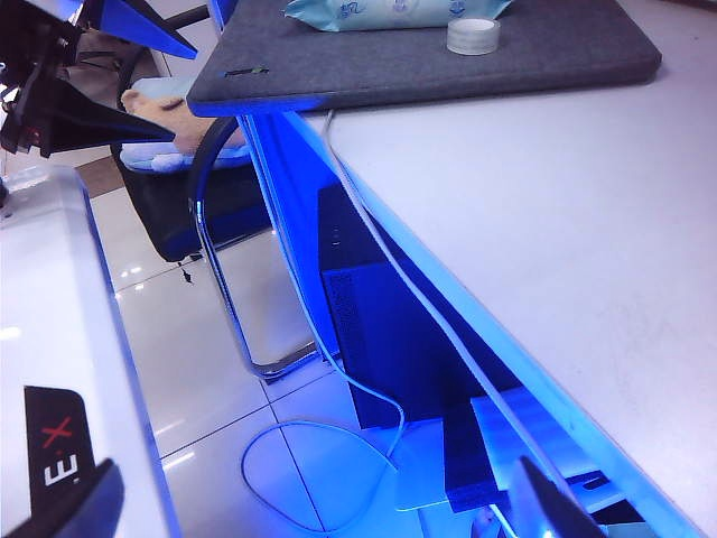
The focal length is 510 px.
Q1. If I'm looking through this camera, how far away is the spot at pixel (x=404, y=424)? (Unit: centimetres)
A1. 105.9 centimetres

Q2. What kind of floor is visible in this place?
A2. Shiny, pale tiles

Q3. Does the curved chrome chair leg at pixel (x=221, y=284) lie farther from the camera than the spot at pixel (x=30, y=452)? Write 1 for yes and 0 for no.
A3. 1

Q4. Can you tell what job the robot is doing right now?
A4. Not clear; nothing is visibly being gripped

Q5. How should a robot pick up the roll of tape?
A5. Grip it gently by its outer sides and lift it straight up.

